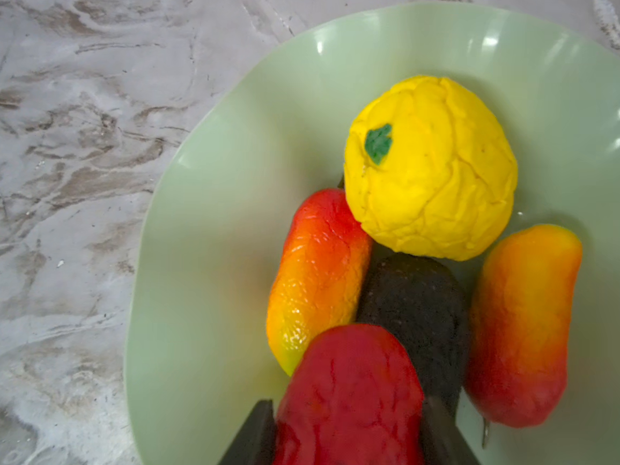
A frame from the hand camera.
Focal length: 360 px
**Where in the image can you see a dark oval fruit?**
(415, 305)

**Give the depth of point (4, 31) relative to the camera. A rough figure will do.**
10 in

**Let me know the depth of point (544, 397). A rough figure will do.**
5 in

**which is nearer, the round yellow fruit or point (564, 231)**
The round yellow fruit

**Give a pixel on a red-yellow fruit, and its distance along the optical axis in inches.**
(319, 278), 6 in

